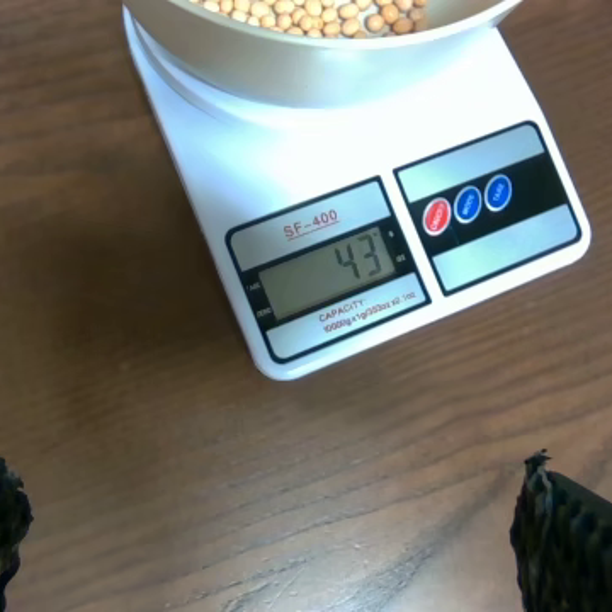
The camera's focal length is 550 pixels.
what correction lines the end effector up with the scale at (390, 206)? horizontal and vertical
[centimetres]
right: 4.6, up: 1.1
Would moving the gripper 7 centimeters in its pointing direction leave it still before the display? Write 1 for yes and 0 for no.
1
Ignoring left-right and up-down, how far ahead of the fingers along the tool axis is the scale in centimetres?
14.5
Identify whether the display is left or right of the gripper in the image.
right
